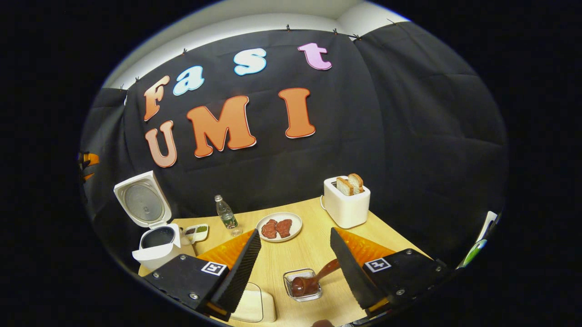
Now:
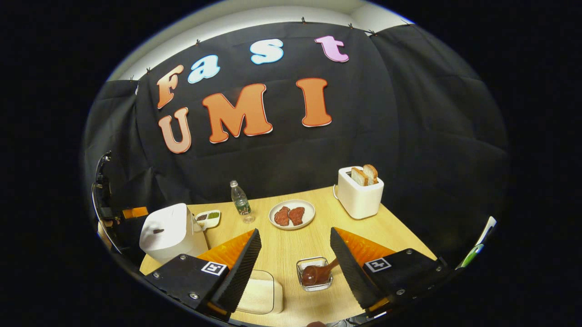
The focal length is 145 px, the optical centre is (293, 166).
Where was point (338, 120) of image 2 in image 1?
[321, 130]
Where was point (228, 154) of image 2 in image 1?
[213, 168]
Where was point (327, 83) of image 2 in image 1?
[310, 93]
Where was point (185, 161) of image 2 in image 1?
[172, 175]
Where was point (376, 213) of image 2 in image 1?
[364, 221]
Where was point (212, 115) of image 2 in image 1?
[196, 129]
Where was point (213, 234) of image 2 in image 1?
[201, 247]
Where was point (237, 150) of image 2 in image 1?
[221, 164]
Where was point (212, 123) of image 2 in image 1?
[196, 137]
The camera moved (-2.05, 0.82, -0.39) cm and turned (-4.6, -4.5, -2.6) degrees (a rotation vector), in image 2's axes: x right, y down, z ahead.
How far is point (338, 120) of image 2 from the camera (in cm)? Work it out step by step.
Match in image 1: (321, 130)
Lens distortion: too large to triangulate
Depth ≈ 69.8 cm
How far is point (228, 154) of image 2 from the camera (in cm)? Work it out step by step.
Match in image 1: (213, 168)
Lens distortion: too large to triangulate
Depth ≈ 72.2 cm
